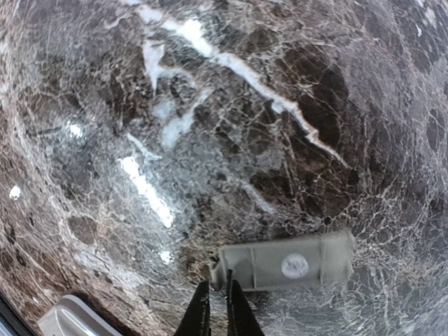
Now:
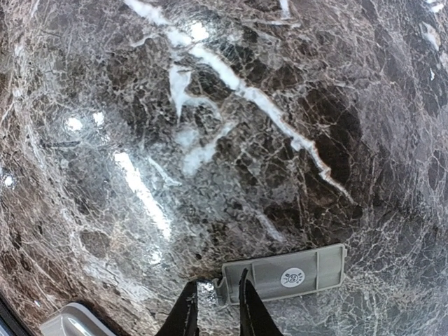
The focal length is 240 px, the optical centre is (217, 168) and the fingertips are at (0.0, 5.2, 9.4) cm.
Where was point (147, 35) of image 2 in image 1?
[120, 16]
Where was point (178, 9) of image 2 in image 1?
out of view
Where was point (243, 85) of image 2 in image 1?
[217, 51]
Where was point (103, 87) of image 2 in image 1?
[82, 70]
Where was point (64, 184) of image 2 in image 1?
[50, 171]
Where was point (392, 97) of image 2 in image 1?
[377, 54]
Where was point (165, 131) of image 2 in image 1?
[142, 105]
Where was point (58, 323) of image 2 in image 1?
[53, 316]
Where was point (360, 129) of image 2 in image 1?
[346, 88]
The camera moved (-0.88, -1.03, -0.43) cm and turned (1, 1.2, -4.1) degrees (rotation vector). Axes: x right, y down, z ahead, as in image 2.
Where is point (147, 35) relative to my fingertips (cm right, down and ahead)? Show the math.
In image 1: (120, 16)
Lens distortion: too large to triangulate
Estimated depth ≈ 8.6 cm
Right of the camera ≈ -2.9 cm
Down from the camera ≈ -5.5 cm
Offset = (right, down, depth) − fingertips = (-2.9, -5.5, 8.6) − (0.0, 5.2, 9.4) = (-2.9, -10.7, -0.8) cm
Between the fingers? no
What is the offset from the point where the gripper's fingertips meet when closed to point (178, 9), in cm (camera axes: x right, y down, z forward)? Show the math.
In image 1: out of view, so can't triangulate
Estimated depth ≈ 8.3 cm
Right of the camera ≈ -1.6 cm
Down from the camera ≈ -6.6 cm
Offset = (right, down, depth) − fingertips = (-1.6, -6.6, 8.3) − (0.0, 5.2, 9.4) = (-1.6, -11.8, -1.1) cm
Between the fingers? no
